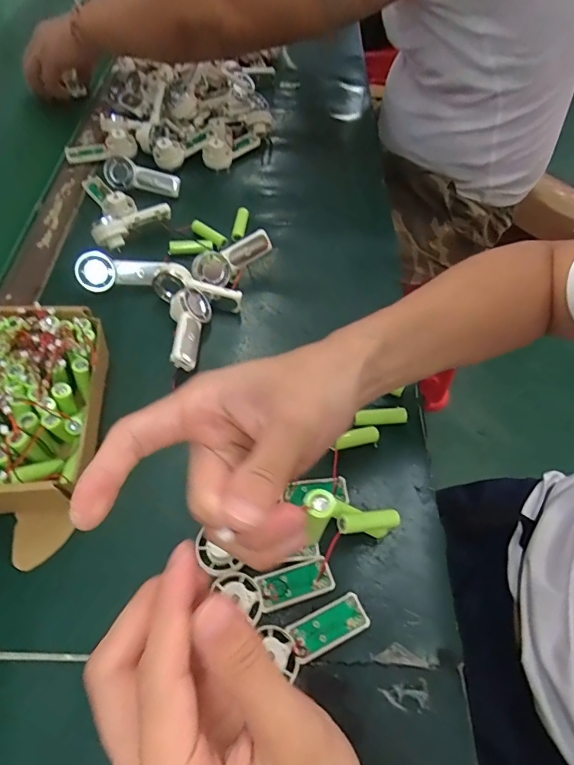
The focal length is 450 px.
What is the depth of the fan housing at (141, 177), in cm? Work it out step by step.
Opposite edges: (102, 169), (180, 188)
True span ≈ 10.1 cm
Apparent span = √((180 - 102)² + (188 - 169)²) = 80 px
Depth = focal length × true span / apparent span = 450 × 10.1 / 80 = 56.8 cm
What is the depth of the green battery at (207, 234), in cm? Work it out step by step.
Opposite edges: (191, 224), (226, 245)
True span ≈ 4.9 cm
Apparent span = √((226 - 191)² + (245 - 224)²) = 41 px
Depth = focal length × true span / apparent span = 450 × 4.9 / 41 = 53.8 cm
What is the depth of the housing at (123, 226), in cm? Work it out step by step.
Opposite edges: (91, 235), (171, 217)
True span ≈ 9.5 cm
Apparent span = √((171 - 91)² + (235 - 217)²) = 82 px
Depth = focal length × true span / apparent span = 450 × 9.5 / 82 = 52.1 cm
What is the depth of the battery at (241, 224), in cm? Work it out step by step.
Opposite edges: (243, 206), (234, 241)
True span ≈ 4.5 cm
Apparent span = √((243 - 234)² + (241 - 206)²) = 36 px
Depth = focal length × true span / apparent span = 450 × 4.5 / 36 = 56.2 cm
